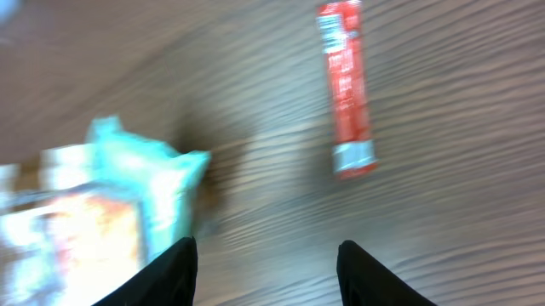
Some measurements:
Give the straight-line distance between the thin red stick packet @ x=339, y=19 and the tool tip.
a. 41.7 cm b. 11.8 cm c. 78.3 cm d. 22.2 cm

d.

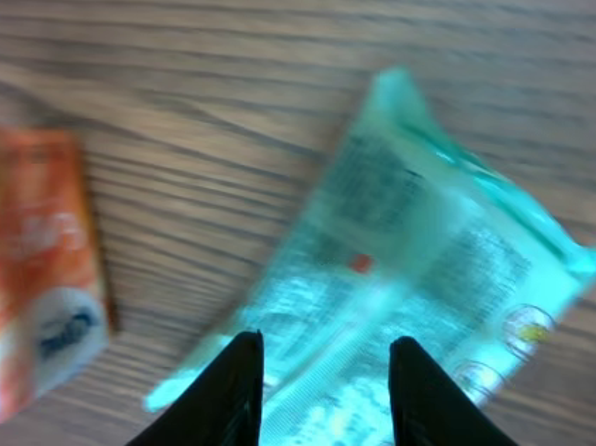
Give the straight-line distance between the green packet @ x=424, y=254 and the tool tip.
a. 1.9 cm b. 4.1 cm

b.

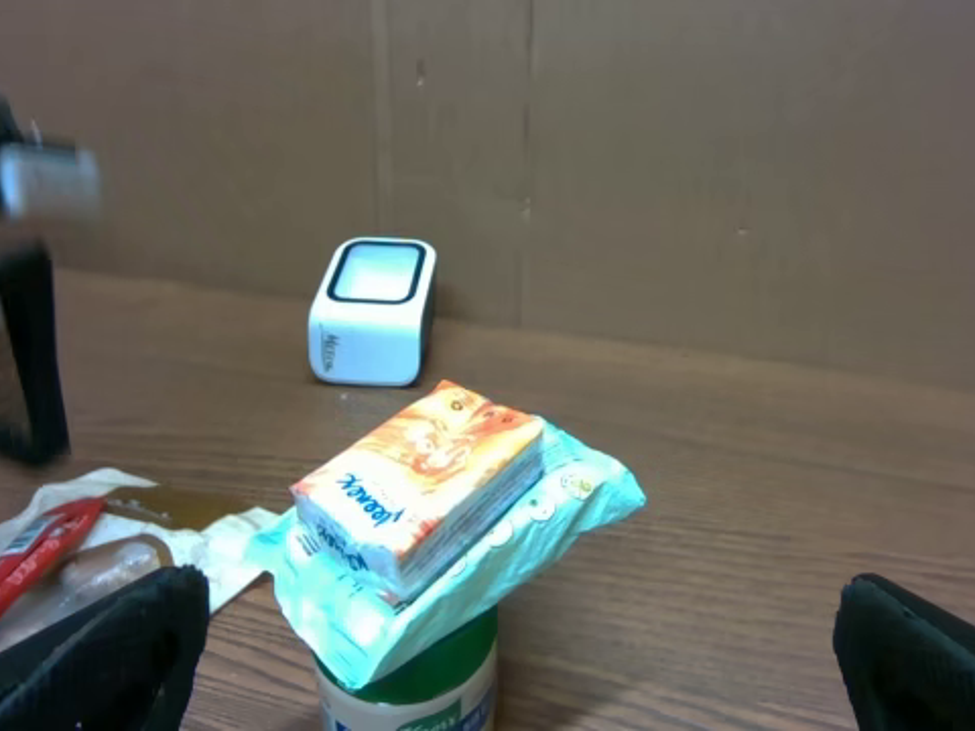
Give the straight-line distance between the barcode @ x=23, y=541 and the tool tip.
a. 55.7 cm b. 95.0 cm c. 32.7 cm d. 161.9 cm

c.

